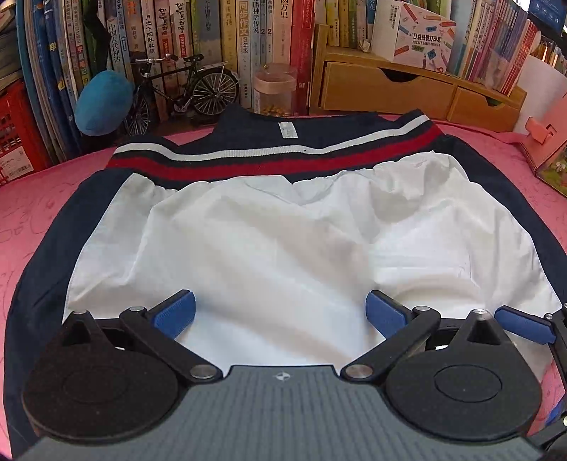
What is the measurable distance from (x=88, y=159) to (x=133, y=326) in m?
0.280

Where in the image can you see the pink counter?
[32, 198]

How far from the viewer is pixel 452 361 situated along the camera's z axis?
55 mm

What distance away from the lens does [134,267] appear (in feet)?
0.442

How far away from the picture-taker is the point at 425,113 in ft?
1.157

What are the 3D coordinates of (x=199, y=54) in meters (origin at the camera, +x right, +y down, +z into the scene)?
(-0.099, -0.210, 0.255)

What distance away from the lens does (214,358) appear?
0.118 m

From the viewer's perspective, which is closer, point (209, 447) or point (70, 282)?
point (209, 447)

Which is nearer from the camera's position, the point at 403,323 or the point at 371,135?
the point at 403,323

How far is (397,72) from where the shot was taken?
0.299 m

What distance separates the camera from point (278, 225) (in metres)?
0.159

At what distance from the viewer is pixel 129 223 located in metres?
0.155

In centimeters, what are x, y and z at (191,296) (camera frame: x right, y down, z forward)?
(-4.7, 3.4, 12.9)

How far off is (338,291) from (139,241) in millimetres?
125

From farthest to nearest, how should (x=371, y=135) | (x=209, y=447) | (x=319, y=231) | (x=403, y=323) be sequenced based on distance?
(x=371, y=135), (x=319, y=231), (x=403, y=323), (x=209, y=447)

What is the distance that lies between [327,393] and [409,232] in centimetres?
14.2

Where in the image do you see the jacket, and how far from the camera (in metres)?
[269,241], 0.154 metres

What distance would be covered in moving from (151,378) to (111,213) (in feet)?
0.443

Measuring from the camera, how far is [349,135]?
23.4 cm
